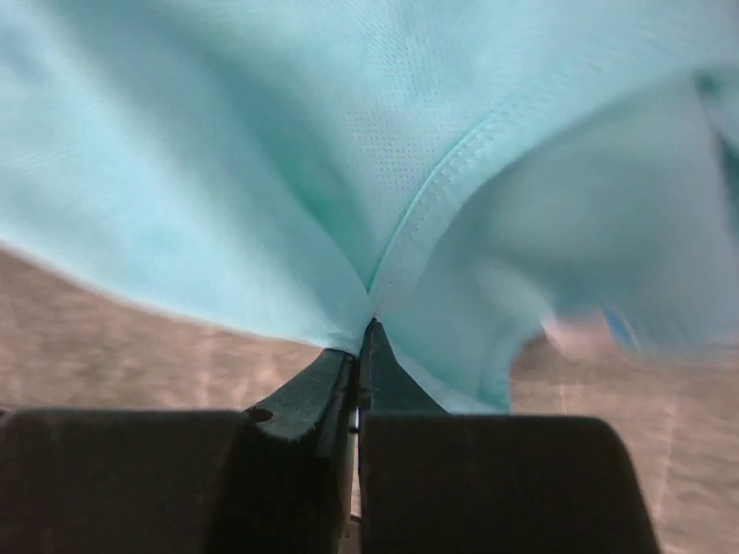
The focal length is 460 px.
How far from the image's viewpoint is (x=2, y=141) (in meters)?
0.196

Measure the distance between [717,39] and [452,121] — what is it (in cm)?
7.6

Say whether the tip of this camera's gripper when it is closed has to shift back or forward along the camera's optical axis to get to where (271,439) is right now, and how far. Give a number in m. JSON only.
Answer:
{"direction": "back", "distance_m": 0.107}

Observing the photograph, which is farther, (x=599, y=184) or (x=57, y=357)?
(x=57, y=357)

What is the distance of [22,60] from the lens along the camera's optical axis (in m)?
0.176

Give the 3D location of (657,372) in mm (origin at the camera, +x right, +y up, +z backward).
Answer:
(114, -40, -184)

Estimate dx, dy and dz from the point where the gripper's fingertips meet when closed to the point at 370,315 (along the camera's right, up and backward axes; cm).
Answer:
(0.2, 0.5, -0.4)

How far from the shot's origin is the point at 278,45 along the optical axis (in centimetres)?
16.1

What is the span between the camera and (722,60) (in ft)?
0.406

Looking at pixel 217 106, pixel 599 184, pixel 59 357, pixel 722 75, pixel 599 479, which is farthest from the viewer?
pixel 59 357

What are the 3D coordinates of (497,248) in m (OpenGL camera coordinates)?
(0.045, 0.010, -0.173)

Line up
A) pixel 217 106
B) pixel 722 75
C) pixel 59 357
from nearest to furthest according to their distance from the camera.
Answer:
pixel 722 75 → pixel 217 106 → pixel 59 357

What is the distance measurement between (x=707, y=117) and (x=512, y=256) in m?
0.074

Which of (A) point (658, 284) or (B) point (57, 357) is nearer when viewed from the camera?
(A) point (658, 284)

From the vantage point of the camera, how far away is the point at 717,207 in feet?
0.473

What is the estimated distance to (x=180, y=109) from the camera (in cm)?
17.1

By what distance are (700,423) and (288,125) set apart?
208mm

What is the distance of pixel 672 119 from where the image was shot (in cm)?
13.6

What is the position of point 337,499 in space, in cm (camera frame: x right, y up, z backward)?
(-0.6, -3.1, -6.2)

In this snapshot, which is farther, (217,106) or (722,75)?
(217,106)

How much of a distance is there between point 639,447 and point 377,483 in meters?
0.221

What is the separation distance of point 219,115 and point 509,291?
0.132 metres

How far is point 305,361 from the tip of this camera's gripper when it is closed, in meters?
0.123

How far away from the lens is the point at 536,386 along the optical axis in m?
0.210

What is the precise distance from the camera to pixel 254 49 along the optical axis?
163 millimetres

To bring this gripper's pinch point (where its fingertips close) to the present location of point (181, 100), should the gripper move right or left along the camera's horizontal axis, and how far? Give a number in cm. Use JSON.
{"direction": "left", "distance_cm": 7.0}

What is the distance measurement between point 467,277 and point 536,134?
0.058 metres
